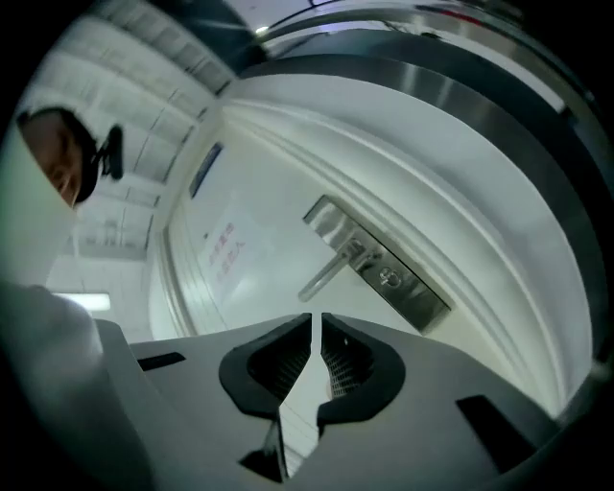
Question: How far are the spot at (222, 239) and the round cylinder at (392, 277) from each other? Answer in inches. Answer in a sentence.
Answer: The 3D distance between the spot at (222, 239) and the round cylinder at (392, 277) comes to 18.1 in.

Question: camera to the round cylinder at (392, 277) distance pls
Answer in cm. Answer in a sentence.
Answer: From the viewpoint of this photo, the round cylinder at (392, 277) is 21.3 cm away.

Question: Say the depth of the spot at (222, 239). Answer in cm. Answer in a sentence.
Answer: Looking through the camera, the spot at (222, 239) is about 41.2 cm away.

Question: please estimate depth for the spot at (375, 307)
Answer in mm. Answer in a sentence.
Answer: Along the camera's viewing axis, the spot at (375, 307) is 226 mm out.

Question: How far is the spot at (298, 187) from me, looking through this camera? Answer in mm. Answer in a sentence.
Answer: The range from the camera to the spot at (298, 187) is 315 mm.

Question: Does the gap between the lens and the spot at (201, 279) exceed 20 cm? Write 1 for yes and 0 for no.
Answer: 1

